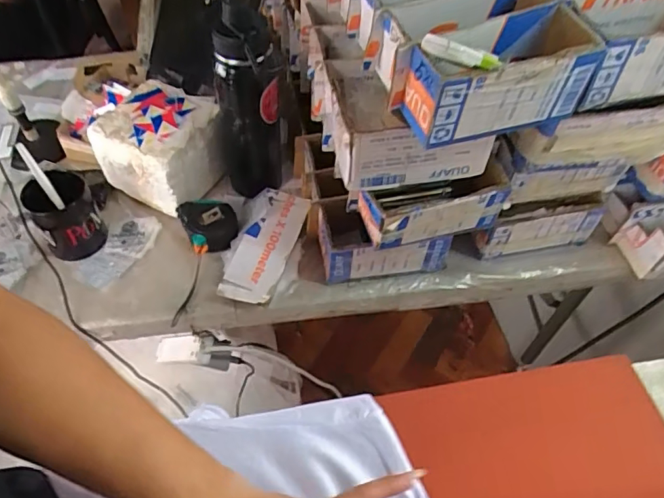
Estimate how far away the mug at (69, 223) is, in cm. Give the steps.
Edge pixels: (45, 171), (96, 252)
Actual size ~ 12.7 cm
Apparent size = sqrt((96 - 45)**2 + (252 - 171)**2) = 96 px
Focal length ~ 520 px
Depth = focal length * actual size / apparent size = 520 * 12.7 / 96 = 68.8 cm
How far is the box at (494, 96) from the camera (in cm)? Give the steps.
Edge pixels: (402, 97), (605, 54)
Actual size ~ 18.4 cm
Apparent size = sqrt((605 - 402)**2 + (97 - 54)**2) = 208 px
Depth = focal length * actual size / apparent size = 520 * 18.4 / 208 = 46.0 cm
